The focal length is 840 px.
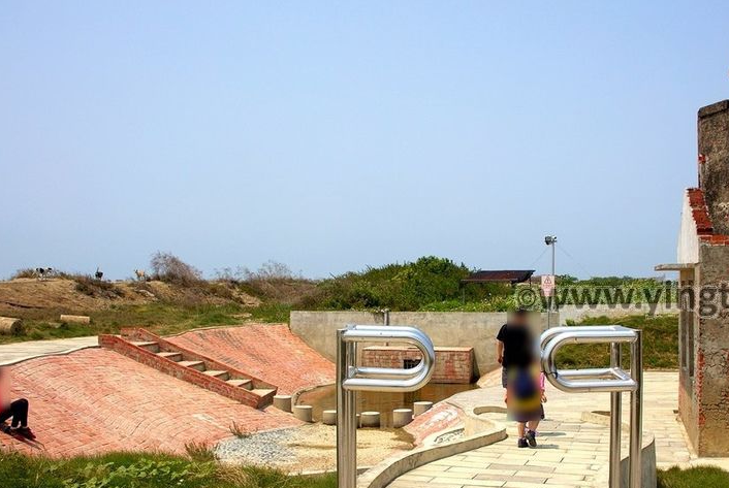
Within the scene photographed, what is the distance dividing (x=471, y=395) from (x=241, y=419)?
18.8 feet

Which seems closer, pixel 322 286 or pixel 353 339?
pixel 353 339

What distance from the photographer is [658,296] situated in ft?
92.9

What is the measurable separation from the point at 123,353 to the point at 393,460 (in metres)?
14.6

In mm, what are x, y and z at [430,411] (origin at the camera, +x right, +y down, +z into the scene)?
(1537, 3931, 19562)

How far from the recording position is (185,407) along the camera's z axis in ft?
61.7

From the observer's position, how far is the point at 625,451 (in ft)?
30.8

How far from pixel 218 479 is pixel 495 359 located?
2237 cm

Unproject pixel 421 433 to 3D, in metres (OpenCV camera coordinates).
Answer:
(1.25, 4.15, 18.16)

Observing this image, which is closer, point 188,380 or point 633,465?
point 633,465

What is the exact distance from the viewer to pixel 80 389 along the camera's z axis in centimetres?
1726

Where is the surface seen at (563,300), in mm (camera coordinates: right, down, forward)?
(7642, 2183, 31905)

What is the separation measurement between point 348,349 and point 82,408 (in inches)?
509

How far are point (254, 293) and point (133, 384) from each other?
31.0 meters

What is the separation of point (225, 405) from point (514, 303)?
15127 millimetres

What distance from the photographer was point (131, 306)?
3805cm

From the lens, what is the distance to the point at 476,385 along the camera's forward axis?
91.0ft

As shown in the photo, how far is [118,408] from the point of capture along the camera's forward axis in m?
17.2

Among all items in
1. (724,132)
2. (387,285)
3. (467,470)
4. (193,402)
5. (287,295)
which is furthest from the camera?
(287,295)

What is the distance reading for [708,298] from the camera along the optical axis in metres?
11.9

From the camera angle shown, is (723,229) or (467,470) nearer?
(467,470)

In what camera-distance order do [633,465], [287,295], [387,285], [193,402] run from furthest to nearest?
[287,295] > [387,285] > [193,402] > [633,465]

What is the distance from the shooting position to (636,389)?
14.9 feet
